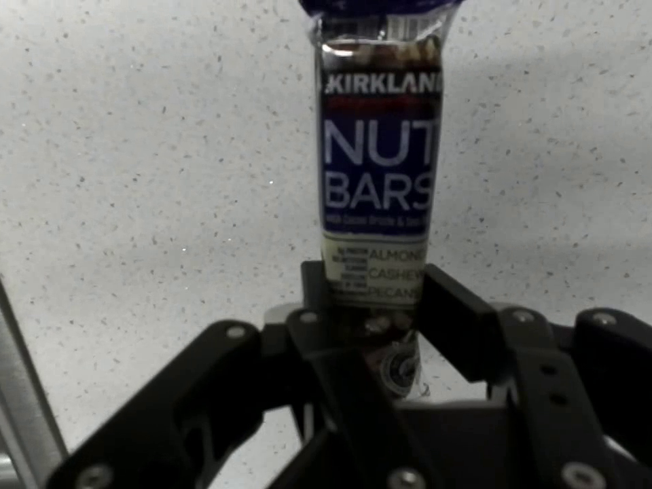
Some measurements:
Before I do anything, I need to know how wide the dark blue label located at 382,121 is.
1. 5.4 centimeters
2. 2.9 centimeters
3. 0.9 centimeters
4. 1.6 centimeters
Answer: 2
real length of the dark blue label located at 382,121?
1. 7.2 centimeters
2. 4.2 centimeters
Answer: 2
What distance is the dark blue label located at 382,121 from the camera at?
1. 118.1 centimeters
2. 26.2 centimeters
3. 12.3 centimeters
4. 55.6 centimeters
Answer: 3
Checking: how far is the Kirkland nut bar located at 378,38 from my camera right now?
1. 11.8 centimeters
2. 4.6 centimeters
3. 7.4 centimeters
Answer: 1
